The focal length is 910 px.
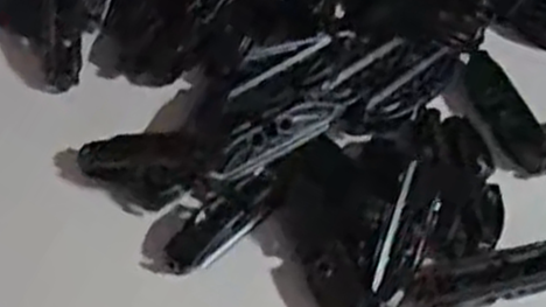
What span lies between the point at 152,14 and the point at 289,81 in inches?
3.41

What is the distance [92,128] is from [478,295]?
204 mm

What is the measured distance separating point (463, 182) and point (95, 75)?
195mm

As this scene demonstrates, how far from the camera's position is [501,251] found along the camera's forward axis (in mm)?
414

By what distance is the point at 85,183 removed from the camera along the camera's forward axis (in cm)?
43.6

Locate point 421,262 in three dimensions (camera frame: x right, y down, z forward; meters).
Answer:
(0.067, 0.049, 0.409)

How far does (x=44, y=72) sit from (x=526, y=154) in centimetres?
24.8

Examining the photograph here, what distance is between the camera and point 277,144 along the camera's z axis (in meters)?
0.427

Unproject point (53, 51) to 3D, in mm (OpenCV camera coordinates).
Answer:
(-113, -52, 470)

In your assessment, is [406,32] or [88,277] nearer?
[88,277]

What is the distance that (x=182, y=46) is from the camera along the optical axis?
47.4cm

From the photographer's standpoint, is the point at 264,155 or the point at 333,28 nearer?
the point at 264,155

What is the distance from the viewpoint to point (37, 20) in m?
0.476

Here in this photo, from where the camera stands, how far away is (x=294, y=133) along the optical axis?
0.430 meters

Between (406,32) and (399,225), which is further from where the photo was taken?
(406,32)

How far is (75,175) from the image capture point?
1.435 feet

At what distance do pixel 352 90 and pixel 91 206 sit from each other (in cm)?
14.0

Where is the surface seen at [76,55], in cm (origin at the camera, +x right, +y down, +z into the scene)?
(-10.2, -5.1, 47.1)

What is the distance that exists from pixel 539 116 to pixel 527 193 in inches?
1.99

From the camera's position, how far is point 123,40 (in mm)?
475

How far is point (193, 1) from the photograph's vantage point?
476 millimetres
